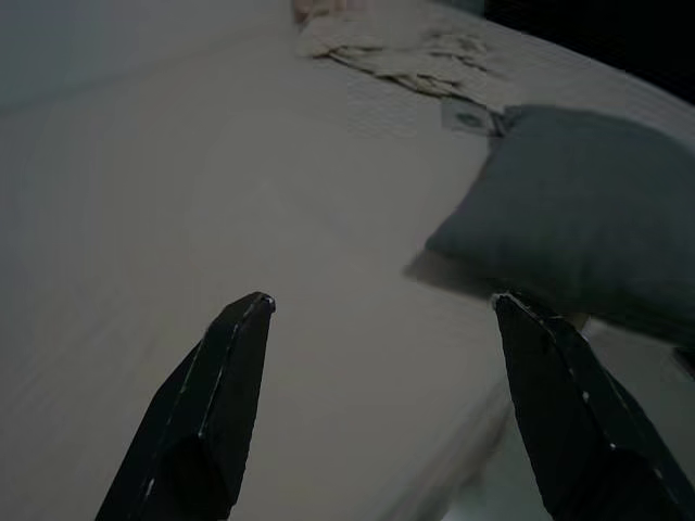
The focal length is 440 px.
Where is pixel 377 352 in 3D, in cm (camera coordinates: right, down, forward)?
(2.8, 9.4, 44.3)

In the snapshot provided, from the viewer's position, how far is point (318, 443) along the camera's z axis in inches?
15.16

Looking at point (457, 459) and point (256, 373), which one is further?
point (457, 459)

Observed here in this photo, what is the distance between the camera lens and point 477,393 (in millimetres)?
423

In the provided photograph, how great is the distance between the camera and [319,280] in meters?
0.51

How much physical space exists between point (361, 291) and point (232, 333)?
0.41 metres

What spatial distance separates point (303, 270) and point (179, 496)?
450mm

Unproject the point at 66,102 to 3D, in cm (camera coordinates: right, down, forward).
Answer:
(-53.5, -29.6, 83.1)

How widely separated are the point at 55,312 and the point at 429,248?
41.3 centimetres

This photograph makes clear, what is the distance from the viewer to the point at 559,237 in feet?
1.42

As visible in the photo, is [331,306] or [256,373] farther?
[331,306]

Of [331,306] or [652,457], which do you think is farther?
[331,306]

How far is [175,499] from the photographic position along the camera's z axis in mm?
67

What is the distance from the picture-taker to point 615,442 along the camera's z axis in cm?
6.6

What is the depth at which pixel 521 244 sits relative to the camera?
43.8 centimetres

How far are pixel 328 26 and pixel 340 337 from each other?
847mm

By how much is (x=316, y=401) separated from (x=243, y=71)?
730 mm

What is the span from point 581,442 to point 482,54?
3.444 feet

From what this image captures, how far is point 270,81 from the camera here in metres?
0.87

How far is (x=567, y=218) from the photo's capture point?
0.44 meters

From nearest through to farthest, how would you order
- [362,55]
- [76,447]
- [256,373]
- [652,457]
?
[652,457]
[256,373]
[76,447]
[362,55]

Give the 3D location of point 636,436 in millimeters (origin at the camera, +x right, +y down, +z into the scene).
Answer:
(44, 27, 67)

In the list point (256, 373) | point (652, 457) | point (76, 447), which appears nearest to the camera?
point (652, 457)
